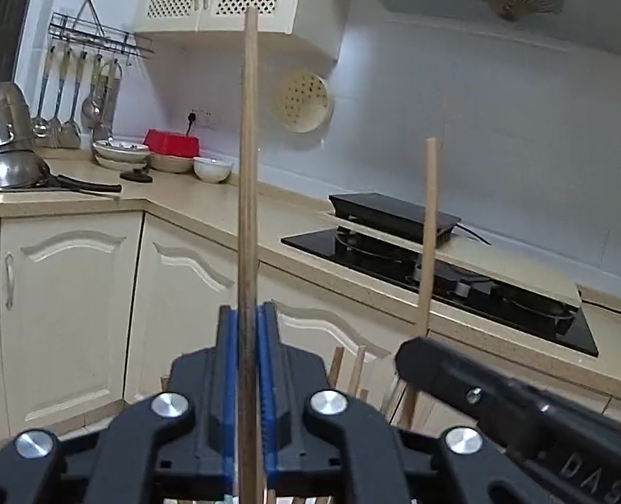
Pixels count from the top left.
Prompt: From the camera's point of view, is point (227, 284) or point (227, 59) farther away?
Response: point (227, 59)

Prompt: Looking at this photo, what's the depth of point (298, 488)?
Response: 0.074 m

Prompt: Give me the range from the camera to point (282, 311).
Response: 0.967 m

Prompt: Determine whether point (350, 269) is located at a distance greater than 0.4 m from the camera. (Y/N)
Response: Y

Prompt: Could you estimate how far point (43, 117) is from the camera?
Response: 1.282 m

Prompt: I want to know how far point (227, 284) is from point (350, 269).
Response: 0.302 m

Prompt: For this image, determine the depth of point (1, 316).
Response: 0.841 m

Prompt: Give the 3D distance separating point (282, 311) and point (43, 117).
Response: 1.107 m

